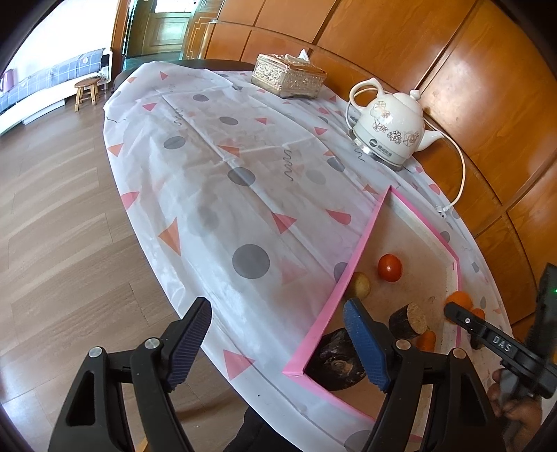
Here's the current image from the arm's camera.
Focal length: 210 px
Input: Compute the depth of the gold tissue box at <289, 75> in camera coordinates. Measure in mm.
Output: 388 millimeters
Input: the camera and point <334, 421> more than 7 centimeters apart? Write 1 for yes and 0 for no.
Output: 1
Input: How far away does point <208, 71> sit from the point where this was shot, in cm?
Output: 40.9 centimeters
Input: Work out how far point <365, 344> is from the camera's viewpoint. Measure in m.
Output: 0.083 meters
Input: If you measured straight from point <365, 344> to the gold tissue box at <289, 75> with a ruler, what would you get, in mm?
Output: 533 millimeters
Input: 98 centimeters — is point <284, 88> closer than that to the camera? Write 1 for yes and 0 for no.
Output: 1
